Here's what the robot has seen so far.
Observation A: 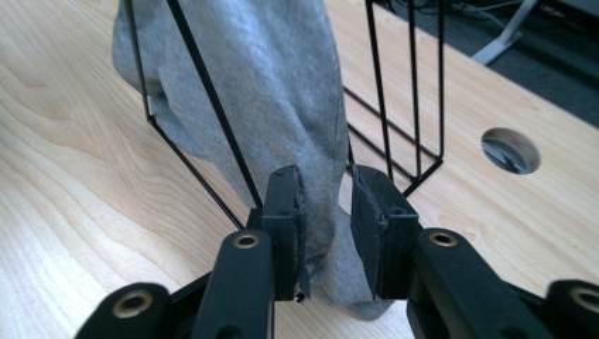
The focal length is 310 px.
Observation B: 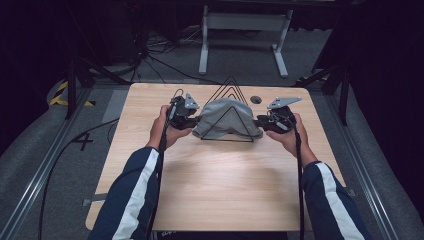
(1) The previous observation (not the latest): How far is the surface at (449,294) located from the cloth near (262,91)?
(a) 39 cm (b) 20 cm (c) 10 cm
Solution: c
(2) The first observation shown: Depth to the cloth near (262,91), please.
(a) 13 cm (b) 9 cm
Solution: a
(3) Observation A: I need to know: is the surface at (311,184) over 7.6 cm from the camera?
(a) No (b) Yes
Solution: b
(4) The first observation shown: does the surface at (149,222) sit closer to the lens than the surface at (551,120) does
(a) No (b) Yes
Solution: b
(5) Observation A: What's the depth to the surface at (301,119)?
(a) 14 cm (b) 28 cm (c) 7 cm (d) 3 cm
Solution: a
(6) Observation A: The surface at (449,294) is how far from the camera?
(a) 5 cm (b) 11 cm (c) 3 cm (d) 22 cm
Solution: a
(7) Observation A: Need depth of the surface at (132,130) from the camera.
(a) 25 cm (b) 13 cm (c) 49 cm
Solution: a
